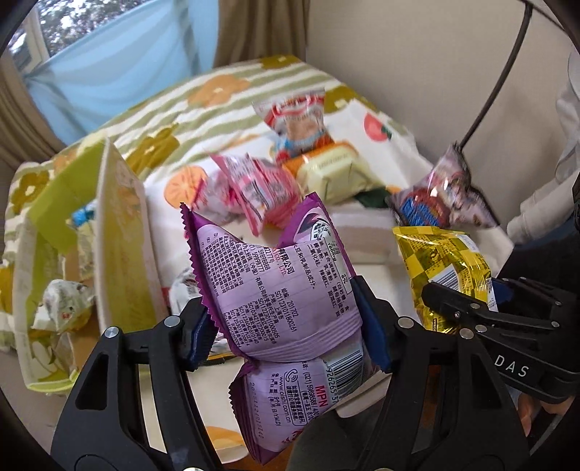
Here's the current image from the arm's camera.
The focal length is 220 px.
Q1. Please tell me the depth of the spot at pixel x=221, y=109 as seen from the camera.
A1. 31.5in from the camera.

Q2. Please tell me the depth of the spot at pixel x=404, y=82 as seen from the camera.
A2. 26.1in from the camera.

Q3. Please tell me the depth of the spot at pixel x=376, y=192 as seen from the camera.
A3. 12.4in from the camera.

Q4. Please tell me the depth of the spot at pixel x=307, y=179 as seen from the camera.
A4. 11.5in from the camera.

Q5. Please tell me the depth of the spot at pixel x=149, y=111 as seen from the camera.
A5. 33.4in from the camera.

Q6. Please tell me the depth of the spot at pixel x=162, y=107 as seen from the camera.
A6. 33.6in from the camera.

